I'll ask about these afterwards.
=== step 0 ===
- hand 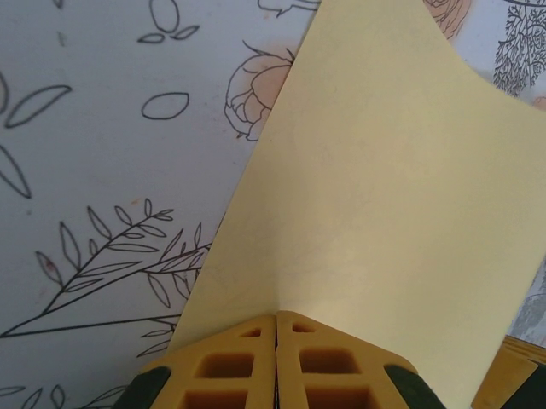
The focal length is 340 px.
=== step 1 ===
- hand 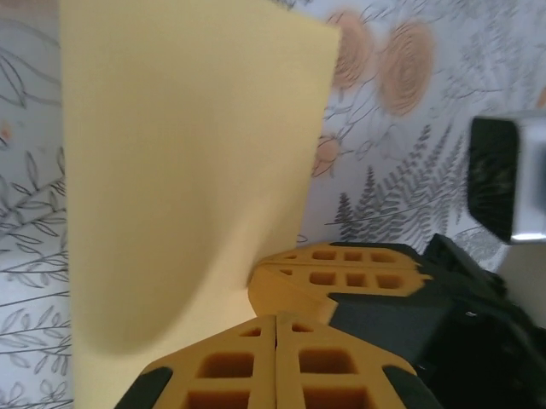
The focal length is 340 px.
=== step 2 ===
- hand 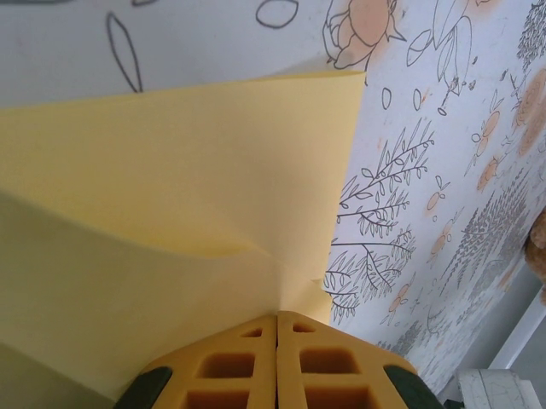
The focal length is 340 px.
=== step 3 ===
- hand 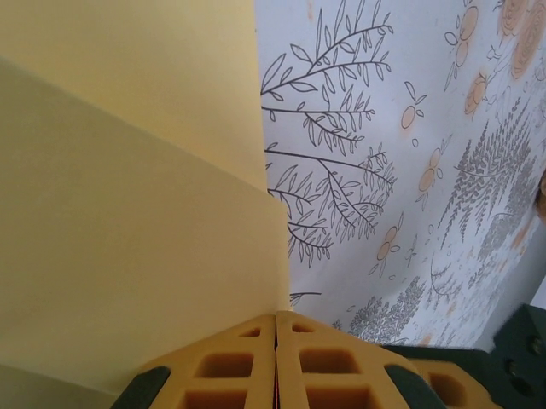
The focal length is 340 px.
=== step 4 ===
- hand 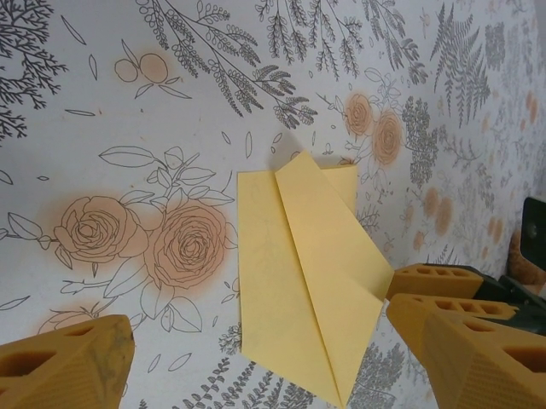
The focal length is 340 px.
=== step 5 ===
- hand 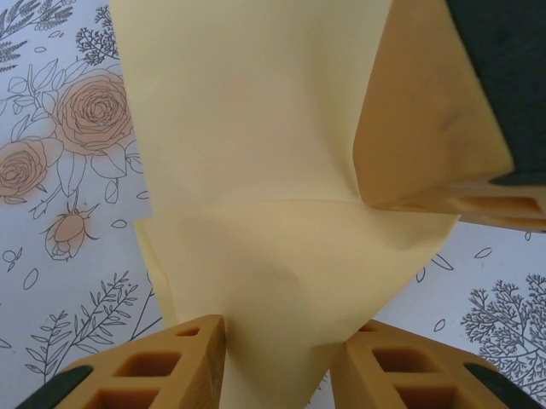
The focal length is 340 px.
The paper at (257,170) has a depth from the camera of 13.4 centimetres.
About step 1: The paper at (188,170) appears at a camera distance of 10.7 centimetres.
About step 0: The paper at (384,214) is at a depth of 10.5 centimetres.
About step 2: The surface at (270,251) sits 7.8 centimetres from the camera.
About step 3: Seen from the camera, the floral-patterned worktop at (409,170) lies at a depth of 13.3 centimetres.
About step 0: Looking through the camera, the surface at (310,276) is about 9.4 centimetres away.
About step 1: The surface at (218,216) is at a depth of 12.0 centimetres.
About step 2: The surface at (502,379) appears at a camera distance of 13.9 centimetres.
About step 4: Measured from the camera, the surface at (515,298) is 21.0 centimetres away.
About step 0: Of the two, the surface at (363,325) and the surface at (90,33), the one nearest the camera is the surface at (90,33).
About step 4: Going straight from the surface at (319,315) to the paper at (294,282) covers 3.1 centimetres.
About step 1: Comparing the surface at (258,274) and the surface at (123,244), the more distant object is the surface at (258,274).
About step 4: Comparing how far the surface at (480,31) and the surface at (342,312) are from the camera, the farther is the surface at (480,31).
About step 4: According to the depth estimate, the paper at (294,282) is 20.8 centimetres from the camera.
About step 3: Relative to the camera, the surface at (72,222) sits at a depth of 4.9 centimetres.
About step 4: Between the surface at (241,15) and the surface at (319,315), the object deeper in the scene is the surface at (319,315).
